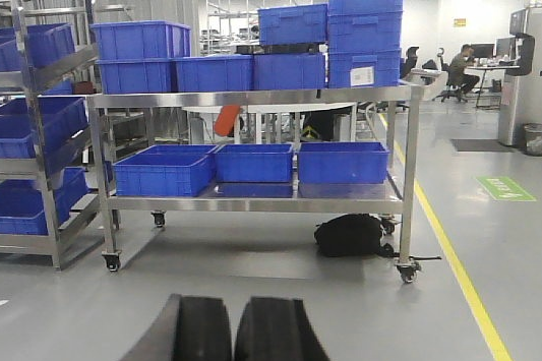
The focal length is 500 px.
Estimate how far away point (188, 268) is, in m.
2.414
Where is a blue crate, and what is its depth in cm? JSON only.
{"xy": [278, 71], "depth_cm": 220.9}
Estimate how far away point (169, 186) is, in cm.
235.2
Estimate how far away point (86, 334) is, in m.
1.895
